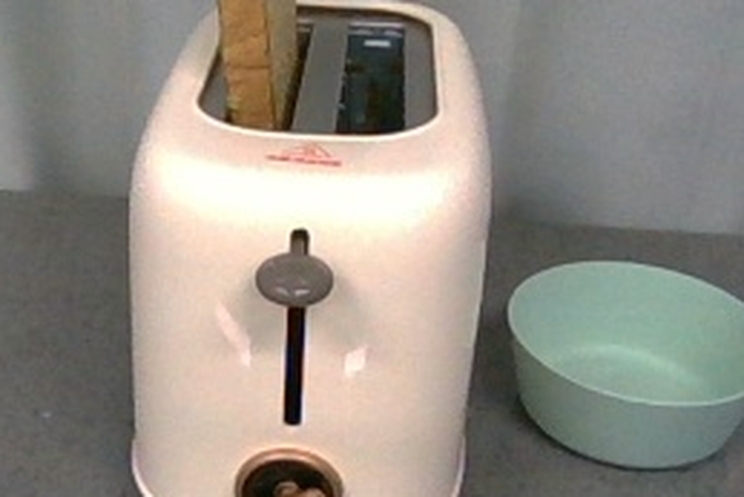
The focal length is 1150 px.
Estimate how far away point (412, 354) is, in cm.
38.8
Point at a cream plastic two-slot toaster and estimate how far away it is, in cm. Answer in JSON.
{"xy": [305, 257], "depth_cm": 35.6}
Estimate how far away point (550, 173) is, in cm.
70.9
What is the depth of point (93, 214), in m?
0.717
